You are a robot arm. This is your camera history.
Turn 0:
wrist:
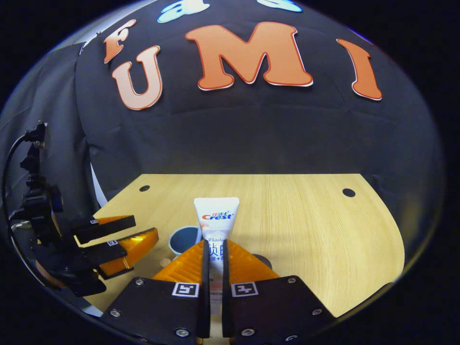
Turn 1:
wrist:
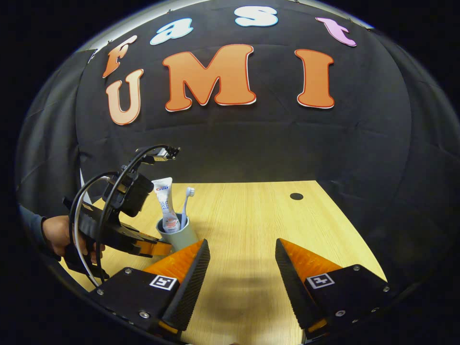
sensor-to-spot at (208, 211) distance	51.9 centimetres
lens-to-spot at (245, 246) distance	34.2 centimetres
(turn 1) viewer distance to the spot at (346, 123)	46.9 centimetres
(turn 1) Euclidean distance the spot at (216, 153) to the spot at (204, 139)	8.9 centimetres
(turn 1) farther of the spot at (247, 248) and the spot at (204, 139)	the spot at (204, 139)
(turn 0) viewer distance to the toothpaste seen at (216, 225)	14.3 centimetres
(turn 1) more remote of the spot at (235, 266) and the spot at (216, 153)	the spot at (216, 153)
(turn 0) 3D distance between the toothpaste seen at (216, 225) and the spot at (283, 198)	38.1 centimetres
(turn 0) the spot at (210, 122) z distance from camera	54.5 centimetres
